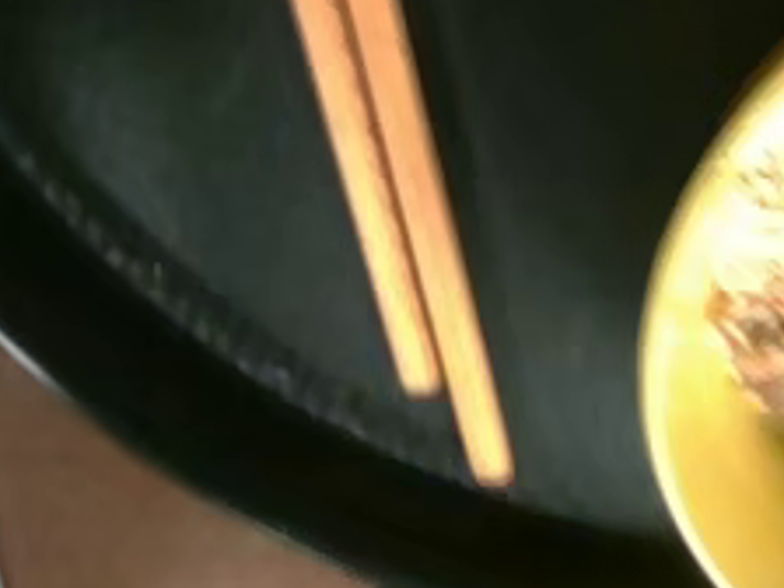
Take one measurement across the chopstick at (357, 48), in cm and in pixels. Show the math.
True size ~ 1.6 cm
Edge pixels: (308, 63), (403, 36)
Apparent size = sqrt((403 - 308)**2 + (63 - 36)**2) = 99 px
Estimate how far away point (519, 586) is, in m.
0.21
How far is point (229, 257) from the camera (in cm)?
20.3
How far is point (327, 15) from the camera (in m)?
0.18
